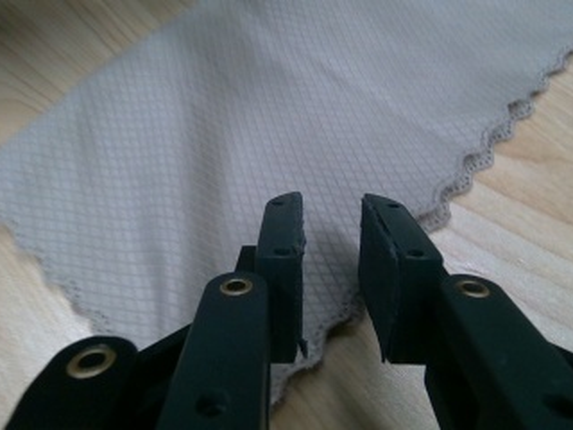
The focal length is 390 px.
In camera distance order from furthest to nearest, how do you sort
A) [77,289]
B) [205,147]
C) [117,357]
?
[205,147] → [77,289] → [117,357]

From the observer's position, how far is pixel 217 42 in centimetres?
15.6

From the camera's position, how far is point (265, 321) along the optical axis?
6.2 cm

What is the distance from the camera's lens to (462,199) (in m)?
0.120

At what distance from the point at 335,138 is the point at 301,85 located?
0.091 ft

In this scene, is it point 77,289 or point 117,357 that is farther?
point 77,289

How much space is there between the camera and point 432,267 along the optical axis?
0.222ft

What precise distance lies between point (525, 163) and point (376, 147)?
0.049m

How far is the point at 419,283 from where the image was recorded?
0.068 m

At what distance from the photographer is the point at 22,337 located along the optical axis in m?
0.108

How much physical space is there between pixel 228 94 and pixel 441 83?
0.260ft

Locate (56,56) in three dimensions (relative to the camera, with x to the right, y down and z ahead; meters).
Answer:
(-0.093, -0.064, 0.160)

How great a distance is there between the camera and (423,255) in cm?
6.9

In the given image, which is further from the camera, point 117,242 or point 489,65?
point 489,65

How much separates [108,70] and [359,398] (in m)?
0.143

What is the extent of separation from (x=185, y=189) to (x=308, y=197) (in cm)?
4.0

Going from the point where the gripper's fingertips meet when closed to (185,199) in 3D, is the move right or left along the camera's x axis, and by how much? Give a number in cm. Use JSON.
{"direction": "left", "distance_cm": 4.5}

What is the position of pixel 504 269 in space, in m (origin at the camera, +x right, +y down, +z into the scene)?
(0.062, 0.016, 0.109)

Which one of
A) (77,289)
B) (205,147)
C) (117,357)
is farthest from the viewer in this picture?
(205,147)

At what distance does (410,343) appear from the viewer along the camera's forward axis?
7.2 cm

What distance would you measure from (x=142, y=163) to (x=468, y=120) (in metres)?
0.113

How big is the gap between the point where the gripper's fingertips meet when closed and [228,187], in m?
0.038

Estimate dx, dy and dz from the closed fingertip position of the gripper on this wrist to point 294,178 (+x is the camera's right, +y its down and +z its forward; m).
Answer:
(-0.010, -0.018, 0.014)

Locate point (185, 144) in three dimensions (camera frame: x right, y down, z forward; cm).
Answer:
(-3.4, -2.4, 13.5)

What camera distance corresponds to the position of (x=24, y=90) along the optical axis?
0.498 feet

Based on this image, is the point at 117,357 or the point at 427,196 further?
the point at 427,196

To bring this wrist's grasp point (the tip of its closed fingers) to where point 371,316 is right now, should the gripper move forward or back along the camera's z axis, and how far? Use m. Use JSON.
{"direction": "back", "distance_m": 0.028}
